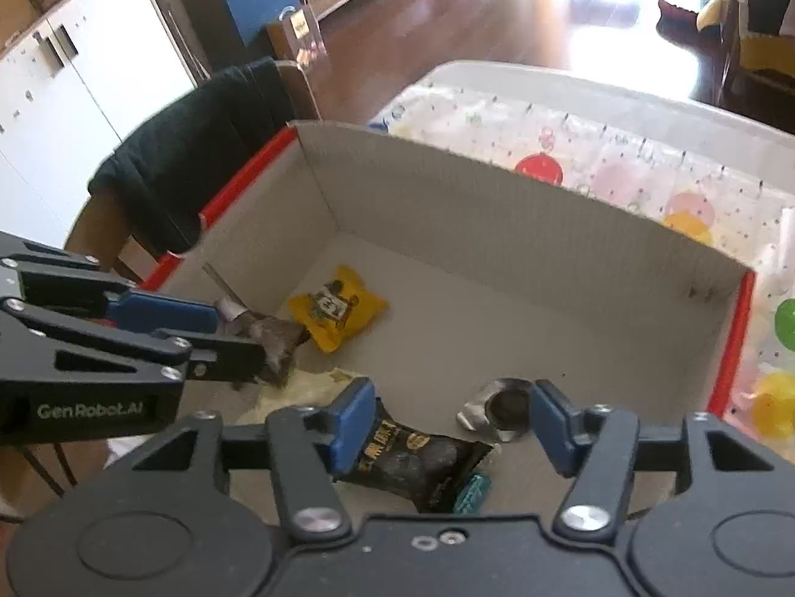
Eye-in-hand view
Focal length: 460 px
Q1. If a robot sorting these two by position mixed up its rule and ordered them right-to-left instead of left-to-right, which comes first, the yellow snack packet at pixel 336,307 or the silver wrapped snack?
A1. The silver wrapped snack.

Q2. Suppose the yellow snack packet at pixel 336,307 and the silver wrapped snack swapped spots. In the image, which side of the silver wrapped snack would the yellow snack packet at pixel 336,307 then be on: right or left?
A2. Right.

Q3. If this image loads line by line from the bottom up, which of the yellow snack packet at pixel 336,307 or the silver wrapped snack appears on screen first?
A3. The silver wrapped snack.

